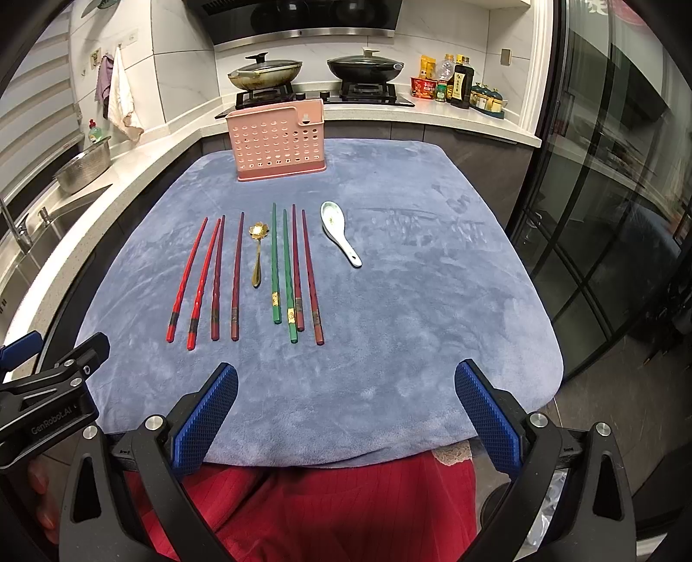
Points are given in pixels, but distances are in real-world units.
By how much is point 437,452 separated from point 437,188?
445 millimetres

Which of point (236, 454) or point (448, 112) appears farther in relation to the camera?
point (448, 112)

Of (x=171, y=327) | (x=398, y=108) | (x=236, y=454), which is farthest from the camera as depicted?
(x=398, y=108)

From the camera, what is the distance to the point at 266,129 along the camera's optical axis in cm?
41.7

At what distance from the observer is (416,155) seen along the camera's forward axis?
0.578 m

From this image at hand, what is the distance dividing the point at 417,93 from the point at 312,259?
117.5cm

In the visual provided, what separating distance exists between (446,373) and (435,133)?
2.883 feet

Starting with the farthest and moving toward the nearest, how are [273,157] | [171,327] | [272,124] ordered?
1. [273,157]
2. [272,124]
3. [171,327]

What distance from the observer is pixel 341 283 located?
12.39 inches

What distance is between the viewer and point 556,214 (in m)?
0.838

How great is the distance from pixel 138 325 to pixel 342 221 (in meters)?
0.324

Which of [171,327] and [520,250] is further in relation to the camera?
[520,250]

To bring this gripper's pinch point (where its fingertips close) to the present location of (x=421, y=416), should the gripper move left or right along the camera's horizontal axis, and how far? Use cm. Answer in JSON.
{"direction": "right", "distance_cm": 6.5}

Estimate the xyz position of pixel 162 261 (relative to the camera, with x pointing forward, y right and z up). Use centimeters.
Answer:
(34.4, -28.9, 4.6)

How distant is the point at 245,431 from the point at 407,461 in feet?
0.493

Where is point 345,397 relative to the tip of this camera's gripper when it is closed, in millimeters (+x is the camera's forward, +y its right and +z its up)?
(98, -3, -59)

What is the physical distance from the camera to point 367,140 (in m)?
0.639

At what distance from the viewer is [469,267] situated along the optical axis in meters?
0.331

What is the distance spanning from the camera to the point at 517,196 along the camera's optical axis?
988mm

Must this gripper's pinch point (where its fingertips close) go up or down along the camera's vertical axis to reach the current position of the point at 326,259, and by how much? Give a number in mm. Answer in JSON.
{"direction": "up", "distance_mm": 77}

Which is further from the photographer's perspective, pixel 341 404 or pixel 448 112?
pixel 448 112

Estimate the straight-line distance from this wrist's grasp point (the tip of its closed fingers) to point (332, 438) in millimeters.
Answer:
117

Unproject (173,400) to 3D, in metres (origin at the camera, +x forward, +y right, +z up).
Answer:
(0.216, -0.179, -0.113)

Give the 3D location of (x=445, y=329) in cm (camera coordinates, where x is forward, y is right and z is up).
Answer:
(27.2, 10.5, -4.1)

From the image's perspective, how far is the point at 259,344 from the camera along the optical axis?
0.861 feet

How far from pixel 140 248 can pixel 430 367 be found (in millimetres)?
493

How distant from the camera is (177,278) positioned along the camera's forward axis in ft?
1.055
